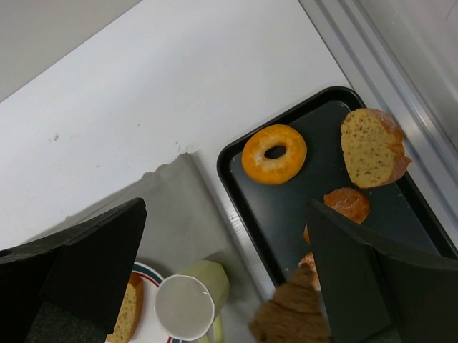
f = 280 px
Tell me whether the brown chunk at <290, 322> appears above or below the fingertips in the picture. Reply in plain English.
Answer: In the picture, the brown chunk at <290, 322> is below the fingertips.
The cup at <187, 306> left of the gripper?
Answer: Yes.
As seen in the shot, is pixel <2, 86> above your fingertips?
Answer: Yes.
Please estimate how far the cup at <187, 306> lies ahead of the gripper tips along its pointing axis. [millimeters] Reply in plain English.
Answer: Ignoring sideways offset, the cup at <187, 306> is ahead of the fingertips along the tool axis by 14 mm.
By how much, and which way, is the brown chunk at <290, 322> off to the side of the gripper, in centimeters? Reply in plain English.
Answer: Centering the tool tip on the brown chunk at <290, 322> calls for a sideways translation of 5.4 cm to the right.
